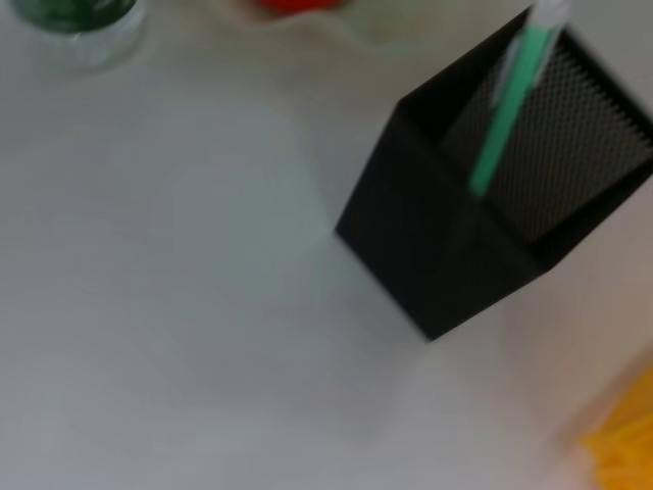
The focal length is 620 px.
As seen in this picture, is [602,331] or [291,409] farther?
[602,331]

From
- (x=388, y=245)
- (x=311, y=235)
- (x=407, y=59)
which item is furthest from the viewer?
(x=407, y=59)

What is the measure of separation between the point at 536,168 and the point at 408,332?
92 millimetres

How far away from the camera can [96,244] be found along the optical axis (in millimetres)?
276

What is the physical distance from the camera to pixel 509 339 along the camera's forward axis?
0.968 feet

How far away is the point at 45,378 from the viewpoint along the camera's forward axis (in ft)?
0.836

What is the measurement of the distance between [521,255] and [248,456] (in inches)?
5.62

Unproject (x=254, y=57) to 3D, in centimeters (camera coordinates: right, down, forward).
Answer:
(-4.1, -9.7, 31.9)

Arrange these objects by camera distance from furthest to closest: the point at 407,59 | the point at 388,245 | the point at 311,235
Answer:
the point at 407,59
the point at 311,235
the point at 388,245

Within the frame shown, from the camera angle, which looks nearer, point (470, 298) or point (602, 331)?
point (470, 298)

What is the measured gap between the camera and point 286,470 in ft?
0.851

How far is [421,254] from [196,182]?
0.117 meters

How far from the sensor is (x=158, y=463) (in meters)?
0.252

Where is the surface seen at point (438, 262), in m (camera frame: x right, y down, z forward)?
(0.040, 0.006, 0.235)

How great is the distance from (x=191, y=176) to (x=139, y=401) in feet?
0.344

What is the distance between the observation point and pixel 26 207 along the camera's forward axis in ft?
0.904

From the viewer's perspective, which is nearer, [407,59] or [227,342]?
[227,342]

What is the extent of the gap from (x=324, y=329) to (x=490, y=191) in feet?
0.341

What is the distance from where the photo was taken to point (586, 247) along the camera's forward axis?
1.044 feet

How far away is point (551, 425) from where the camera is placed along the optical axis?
285 millimetres

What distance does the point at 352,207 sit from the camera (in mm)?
263

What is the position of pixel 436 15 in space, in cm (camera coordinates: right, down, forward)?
(5.6, -12.7, 34.1)

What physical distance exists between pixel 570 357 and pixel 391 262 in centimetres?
10.4
